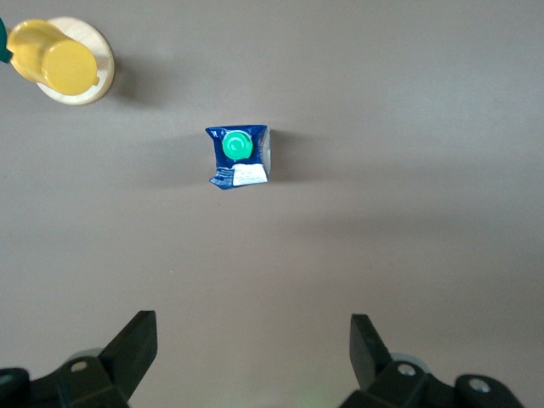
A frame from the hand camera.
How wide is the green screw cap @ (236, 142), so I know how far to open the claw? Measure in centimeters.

Roughly 3.4 cm.

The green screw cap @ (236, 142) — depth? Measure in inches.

Looks like 14.3 in.

